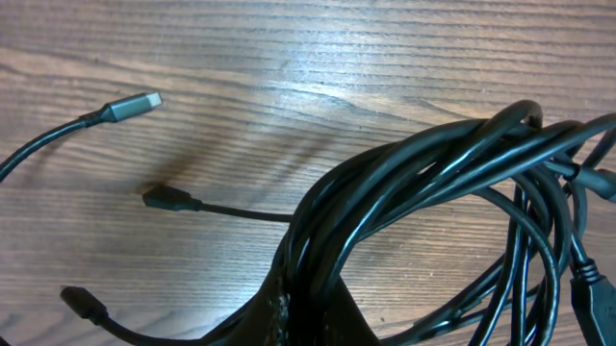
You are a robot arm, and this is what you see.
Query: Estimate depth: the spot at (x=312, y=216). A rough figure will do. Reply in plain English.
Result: 4in from the camera.
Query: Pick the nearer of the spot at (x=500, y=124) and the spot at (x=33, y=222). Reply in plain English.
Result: The spot at (x=500, y=124), it seems.
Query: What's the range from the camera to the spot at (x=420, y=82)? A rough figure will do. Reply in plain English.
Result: 9in or so.
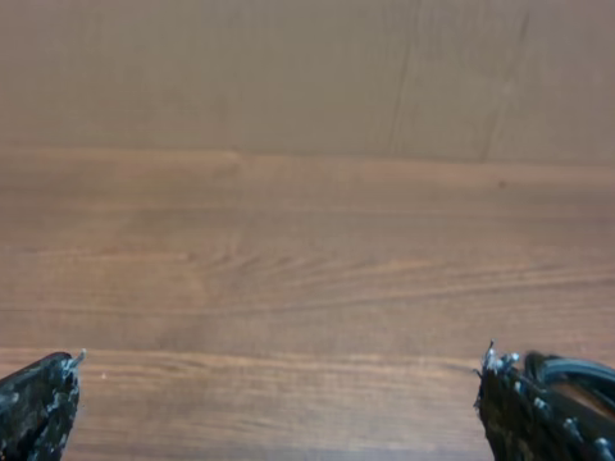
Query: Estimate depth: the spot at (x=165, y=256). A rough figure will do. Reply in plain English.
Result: 16in from the camera.
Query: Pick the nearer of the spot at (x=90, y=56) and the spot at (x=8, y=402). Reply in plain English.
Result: The spot at (x=8, y=402), it seems.
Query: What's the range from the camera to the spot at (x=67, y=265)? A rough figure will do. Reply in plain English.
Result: 15in or so.
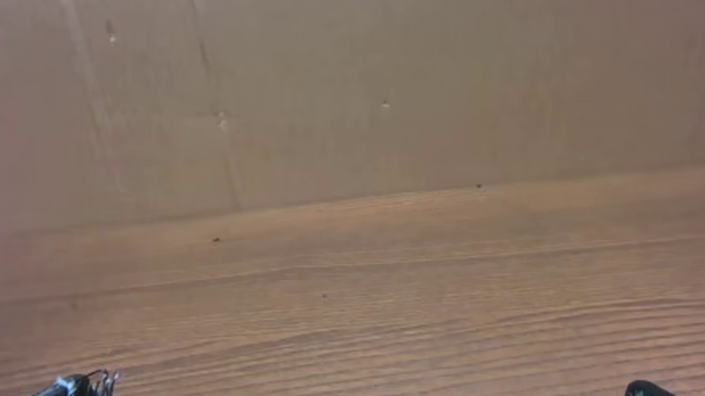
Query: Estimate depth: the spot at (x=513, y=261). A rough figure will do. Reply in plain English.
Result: 18in from the camera.
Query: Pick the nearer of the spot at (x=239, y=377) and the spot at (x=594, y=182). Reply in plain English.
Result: The spot at (x=239, y=377), it seems.
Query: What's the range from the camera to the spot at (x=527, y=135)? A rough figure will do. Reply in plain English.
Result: 24in or so.
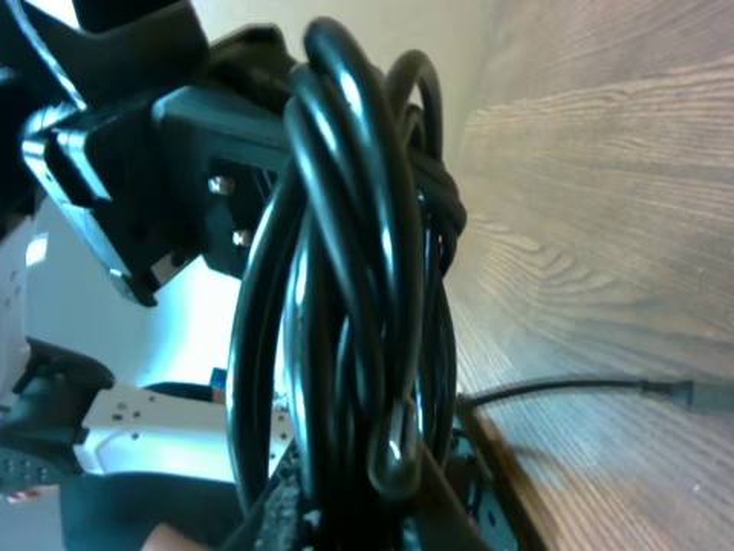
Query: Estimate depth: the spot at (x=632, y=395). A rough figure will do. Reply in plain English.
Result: 13in from the camera.
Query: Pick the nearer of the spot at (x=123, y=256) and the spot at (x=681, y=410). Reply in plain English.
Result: The spot at (x=123, y=256), it seems.
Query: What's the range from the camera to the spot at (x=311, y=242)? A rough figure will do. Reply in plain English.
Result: 3in or so.
